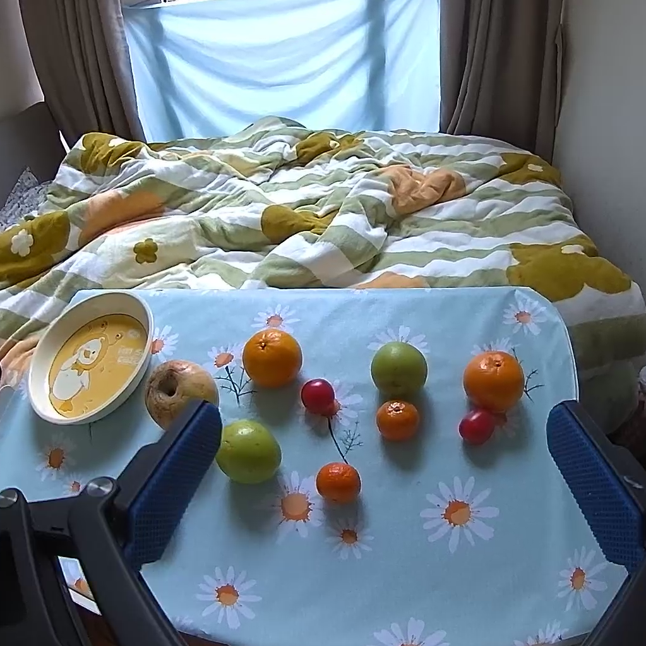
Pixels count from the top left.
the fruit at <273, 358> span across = 6 cm
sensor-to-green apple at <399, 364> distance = 34 cm
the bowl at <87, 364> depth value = 37 cm
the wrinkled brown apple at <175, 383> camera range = 30 cm
